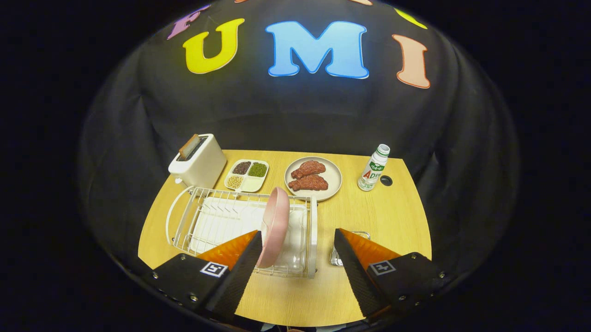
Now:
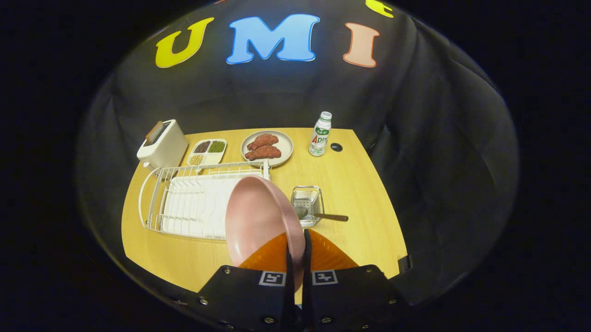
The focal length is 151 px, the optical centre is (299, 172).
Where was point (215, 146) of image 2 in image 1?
[256, 168]
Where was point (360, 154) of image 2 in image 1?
[409, 189]
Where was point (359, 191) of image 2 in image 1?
[403, 232]
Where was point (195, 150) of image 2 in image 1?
[234, 170]
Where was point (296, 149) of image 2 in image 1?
[345, 182]
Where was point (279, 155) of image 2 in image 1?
[325, 187]
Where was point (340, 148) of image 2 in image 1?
[389, 182]
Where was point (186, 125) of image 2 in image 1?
[224, 139]
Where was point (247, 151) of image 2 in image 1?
[291, 179]
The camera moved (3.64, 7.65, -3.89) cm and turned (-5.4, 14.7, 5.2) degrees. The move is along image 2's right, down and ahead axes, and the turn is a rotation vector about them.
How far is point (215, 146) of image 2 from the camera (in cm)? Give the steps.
In image 1: (256, 168)
Lens distortion: too large to triangulate
Depth ≈ 53.2 cm
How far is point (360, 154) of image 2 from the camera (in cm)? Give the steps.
In image 1: (409, 189)
Lens distortion: too large to triangulate
Depth ≈ 61.1 cm
